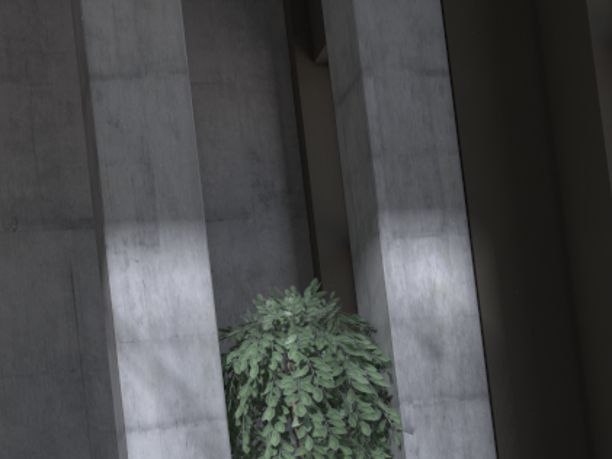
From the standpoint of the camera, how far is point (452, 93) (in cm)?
576

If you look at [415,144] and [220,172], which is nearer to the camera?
[415,144]

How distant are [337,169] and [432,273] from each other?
11.6 feet

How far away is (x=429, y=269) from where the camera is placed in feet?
18.1

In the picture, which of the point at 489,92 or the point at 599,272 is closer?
the point at 599,272

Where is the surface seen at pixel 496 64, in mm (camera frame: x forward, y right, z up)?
(5814, 856, 730)

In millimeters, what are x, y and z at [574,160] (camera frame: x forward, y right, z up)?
(5558, 1169, 300)

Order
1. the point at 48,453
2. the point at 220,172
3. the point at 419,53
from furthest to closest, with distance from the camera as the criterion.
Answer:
the point at 220,172 > the point at 48,453 > the point at 419,53

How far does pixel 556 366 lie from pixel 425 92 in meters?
1.34

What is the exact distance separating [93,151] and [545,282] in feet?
6.59

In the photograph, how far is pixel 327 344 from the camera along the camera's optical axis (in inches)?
208

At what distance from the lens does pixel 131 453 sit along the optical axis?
5083 millimetres

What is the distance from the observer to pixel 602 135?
5.29 meters

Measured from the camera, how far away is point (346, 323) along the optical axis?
18.4 feet

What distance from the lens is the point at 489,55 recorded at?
229 inches

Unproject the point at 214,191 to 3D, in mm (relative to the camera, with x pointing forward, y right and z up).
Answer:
(8959, -616, 248)

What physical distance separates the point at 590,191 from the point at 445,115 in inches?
29.1

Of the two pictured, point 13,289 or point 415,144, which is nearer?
point 415,144

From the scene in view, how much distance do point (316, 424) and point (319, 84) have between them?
4309 mm

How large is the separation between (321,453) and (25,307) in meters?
3.84

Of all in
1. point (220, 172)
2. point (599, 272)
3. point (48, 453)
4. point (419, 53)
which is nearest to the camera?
point (599, 272)

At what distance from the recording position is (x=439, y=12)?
5814 mm

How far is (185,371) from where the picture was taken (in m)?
5.21
